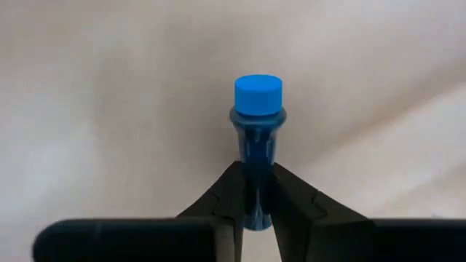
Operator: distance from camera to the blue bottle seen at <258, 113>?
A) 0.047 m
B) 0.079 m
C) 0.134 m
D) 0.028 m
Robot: B
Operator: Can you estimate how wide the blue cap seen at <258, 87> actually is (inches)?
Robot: 0.6 in
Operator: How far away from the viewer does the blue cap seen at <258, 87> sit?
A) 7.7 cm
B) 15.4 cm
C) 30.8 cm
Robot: A
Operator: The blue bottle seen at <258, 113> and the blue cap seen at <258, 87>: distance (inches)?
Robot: 0.3 in
